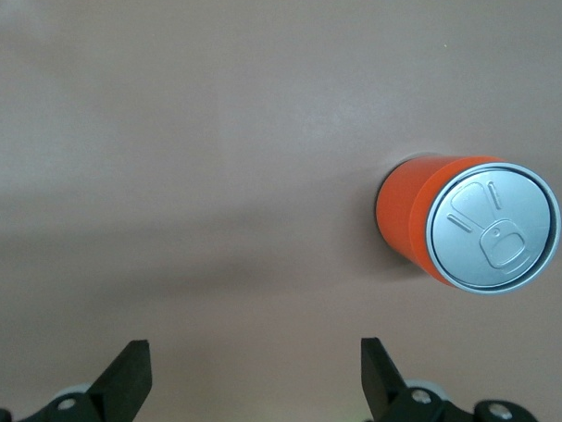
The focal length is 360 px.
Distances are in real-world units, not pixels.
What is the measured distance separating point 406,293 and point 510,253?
0.25 m

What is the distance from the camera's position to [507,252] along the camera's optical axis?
0.44 meters

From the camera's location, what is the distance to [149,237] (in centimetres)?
64.6

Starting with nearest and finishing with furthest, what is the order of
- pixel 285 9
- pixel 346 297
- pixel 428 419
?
pixel 428 419, pixel 285 9, pixel 346 297

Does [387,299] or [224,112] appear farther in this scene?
[387,299]

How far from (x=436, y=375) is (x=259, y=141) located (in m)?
0.56

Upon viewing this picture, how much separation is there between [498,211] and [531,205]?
0.136ft

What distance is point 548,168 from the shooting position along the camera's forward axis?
2.044ft

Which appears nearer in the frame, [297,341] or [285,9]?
[285,9]

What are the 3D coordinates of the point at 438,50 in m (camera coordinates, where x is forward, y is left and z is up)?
(0.594, -0.262, 0.267)

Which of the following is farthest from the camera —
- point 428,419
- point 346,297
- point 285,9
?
point 346,297

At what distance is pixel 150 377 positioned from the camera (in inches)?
9.17

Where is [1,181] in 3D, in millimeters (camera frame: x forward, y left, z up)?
(629, 497, 52)

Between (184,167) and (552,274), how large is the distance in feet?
2.28

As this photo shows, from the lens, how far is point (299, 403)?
697 mm

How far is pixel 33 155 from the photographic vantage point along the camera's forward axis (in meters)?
0.62

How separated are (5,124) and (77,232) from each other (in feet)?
0.72

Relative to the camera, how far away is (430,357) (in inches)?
26.82

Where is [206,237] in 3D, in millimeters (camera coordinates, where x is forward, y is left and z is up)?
(646, 134, -48)

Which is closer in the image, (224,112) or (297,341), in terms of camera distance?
(224,112)

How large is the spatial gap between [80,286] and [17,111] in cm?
32.6

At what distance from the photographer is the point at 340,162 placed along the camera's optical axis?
62.3 centimetres

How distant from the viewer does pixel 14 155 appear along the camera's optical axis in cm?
62.2
